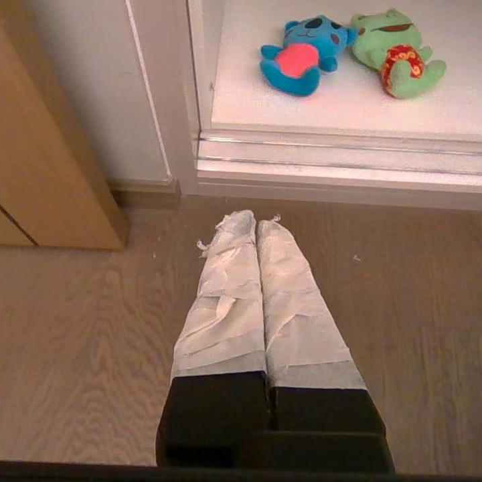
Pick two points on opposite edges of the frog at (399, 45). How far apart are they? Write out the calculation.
True size ~ 10.1 cm
Endpoints: (374, 69), (417, 29)
Apparent size = sqrt((417 - 374)**2 + (69 - 29)**2) = 59 px
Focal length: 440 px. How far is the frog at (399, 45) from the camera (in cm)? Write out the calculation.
Depth = focal length * true size / apparent size = 440 * 10.1 / 59 = 75.3 cm
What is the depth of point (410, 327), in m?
0.69
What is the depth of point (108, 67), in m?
0.52
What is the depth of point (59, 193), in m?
0.57
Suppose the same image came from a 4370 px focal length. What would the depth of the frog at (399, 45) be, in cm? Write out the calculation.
Depth = focal length * true size / apparent size = 4370 * 10.1 / 59 = 748.1 cm
